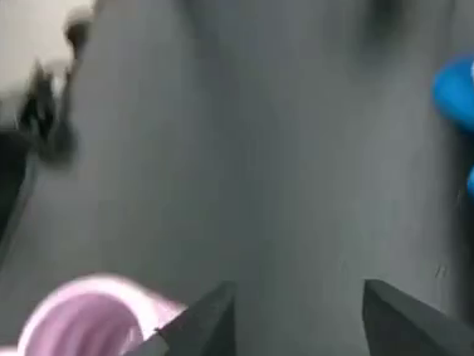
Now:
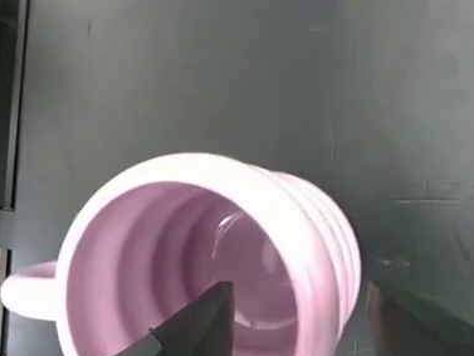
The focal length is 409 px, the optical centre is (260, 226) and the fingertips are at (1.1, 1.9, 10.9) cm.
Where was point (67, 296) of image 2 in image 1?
[24, 355]
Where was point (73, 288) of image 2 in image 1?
[29, 352]
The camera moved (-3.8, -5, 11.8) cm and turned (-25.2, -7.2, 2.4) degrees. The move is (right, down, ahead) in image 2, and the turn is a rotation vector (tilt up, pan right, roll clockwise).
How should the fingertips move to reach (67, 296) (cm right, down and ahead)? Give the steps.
Match in image 1: (24, 355)
Lens distortion: small
With the camera's turn undone = (24, 355) rotated by (25.2, 7.2, -2.4) degrees = (98, 176)
Shift in y = 176 − 296 = -120 px
Pixels from centre = 176 − 226 = -50 px
Depth = (focal length × move down − pixels from centre × move ahead) ÷ shift = (409 × (-5) − (-50) × 11.8) ÷ (-120) = (-2045 − (-590)) ÷ (-120) = -1455 ÷ (-120) = 12.1 cm
Right of the camera = (x − centre x) × depth ÷ focal length = (67 − 260) × 12.1 ÷ 409 = -5.7 cm
Down from the camera = (y − centre y) × depth ÷ focal length = (296 − 226) × 12.1 ÷ 409 = 2.1 cm
Offset = (right, down, depth) − fingertips = (-5.7, 2.1, 12.1) − (1.1, 1.9, 10.9) = (-6.8, 0.2, 1.2) cm
Is that point where the fingertips would close? no
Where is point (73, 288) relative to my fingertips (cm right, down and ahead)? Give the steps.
Match in image 1: (29, 352)
Lens distortion: small
With the camera's turn undone = (29, 352) rotated by (25.2, 7.2, -2.4) degrees = (101, 174)
Shift in y = 174 − 288 = -114 px
Pixels from centre = 174 − 226 = -52 px
Depth = (focal length × move down − pixels from centre × move ahead) ÷ shift = (409 × (-5) − (-52) × 11.8) ÷ (-114) = (-2045 − (-613.6)) ÷ (-114) = -1431.4 ÷ (-114) = 12.6 cm
Right of the camera = (x − centre x) × depth ÷ focal length = (73 − 260) × 12.6 ÷ 409 = -5.8 cm
Down from the camera = (y − centre y) × depth ÷ focal length = (288 − 226) × 12.6 ÷ 409 = 1.9 cm
Offset = (right, down, depth) − fingertips = (-5.8, 1.9, 12.6) − (1.1, 1.9, 10.9) = (-6.9, 0.0, 1.7) cm
Is that point where the fingertips would close? no
